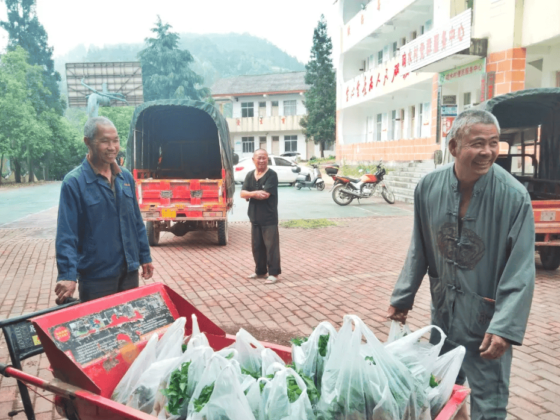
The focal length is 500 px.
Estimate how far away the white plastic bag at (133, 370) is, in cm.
227.0
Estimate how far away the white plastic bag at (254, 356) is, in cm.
221.3
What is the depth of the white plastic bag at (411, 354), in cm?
210.7
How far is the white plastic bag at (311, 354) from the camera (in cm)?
209.4
